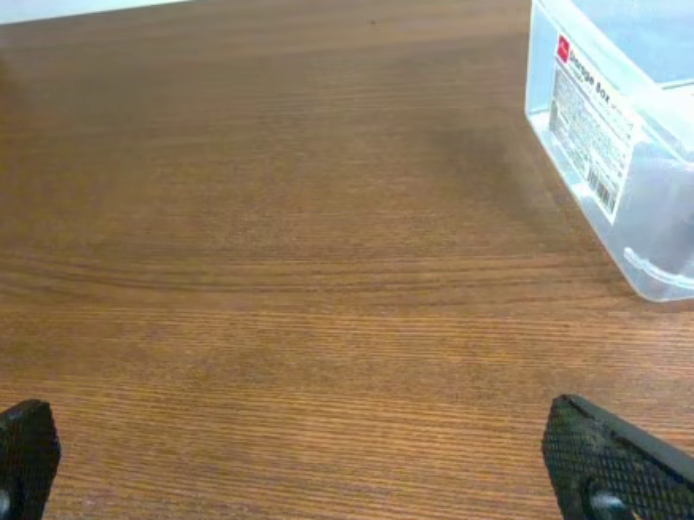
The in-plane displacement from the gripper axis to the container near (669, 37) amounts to 22.3 centimeters to the right and 4.8 centimeters up.
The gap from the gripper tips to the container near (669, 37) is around 35.0 centimeters.
